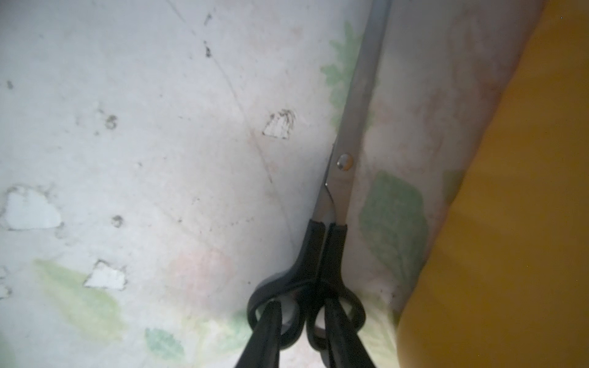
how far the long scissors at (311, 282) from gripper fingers 15 mm
